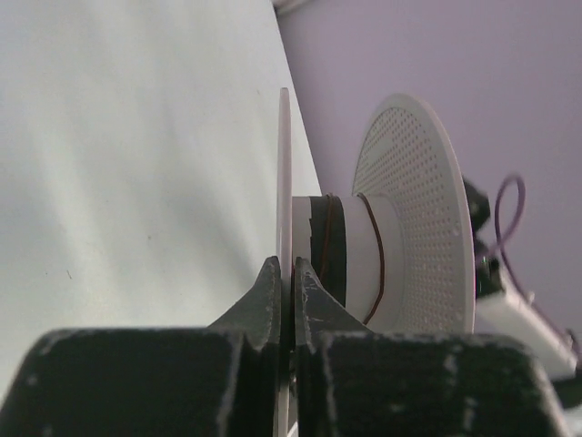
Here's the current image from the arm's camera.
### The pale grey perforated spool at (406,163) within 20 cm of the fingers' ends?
yes

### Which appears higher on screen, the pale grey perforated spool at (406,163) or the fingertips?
the pale grey perforated spool at (406,163)

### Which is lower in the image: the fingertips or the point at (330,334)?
the point at (330,334)

